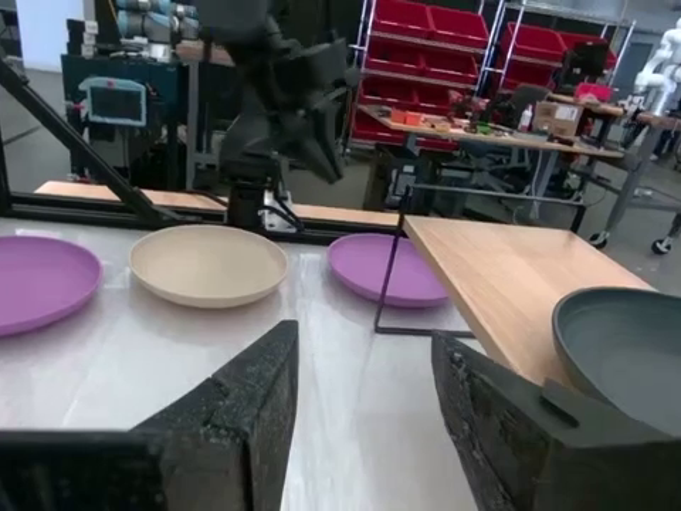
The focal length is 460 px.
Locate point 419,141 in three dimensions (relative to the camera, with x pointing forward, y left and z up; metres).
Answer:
(3.301, -0.552, 0.810)

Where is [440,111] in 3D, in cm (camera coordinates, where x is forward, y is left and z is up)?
(382.0, -81.2, 118.0)

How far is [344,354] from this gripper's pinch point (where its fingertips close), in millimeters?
392

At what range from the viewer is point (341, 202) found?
3298 millimetres

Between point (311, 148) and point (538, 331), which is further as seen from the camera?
point (311, 148)

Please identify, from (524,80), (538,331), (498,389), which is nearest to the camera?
(498,389)

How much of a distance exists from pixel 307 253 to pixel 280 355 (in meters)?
0.61

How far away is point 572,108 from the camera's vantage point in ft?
10.75

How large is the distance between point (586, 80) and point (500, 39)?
801mm

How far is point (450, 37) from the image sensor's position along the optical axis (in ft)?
12.67

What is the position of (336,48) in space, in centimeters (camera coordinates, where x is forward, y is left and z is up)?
(44.3, 0.4, 19.9)

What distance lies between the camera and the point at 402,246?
74.8cm

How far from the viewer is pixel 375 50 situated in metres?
3.83

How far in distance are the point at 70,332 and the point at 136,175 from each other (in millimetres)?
2584

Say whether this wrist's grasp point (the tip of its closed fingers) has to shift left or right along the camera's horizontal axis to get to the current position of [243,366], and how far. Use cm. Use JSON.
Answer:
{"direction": "left", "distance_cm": 2.1}

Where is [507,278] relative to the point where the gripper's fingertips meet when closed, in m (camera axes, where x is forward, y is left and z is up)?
(0.272, -0.131, 0.000)

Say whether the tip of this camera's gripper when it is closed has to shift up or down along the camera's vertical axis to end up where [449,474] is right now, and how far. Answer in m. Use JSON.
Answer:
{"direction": "down", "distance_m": 0.159}

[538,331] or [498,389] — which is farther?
[538,331]

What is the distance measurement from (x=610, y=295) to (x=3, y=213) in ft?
2.44

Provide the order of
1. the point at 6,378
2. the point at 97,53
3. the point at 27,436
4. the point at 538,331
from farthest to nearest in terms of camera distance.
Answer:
1. the point at 97,53
2. the point at 6,378
3. the point at 538,331
4. the point at 27,436

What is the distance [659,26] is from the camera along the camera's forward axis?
14.079ft

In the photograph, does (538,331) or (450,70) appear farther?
(450,70)

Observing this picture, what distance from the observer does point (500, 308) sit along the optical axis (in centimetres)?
33.4

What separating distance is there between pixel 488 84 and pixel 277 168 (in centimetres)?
401.0

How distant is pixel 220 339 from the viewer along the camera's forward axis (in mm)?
476

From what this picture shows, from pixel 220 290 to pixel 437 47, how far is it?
12.726ft

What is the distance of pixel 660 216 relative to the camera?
4.25 metres
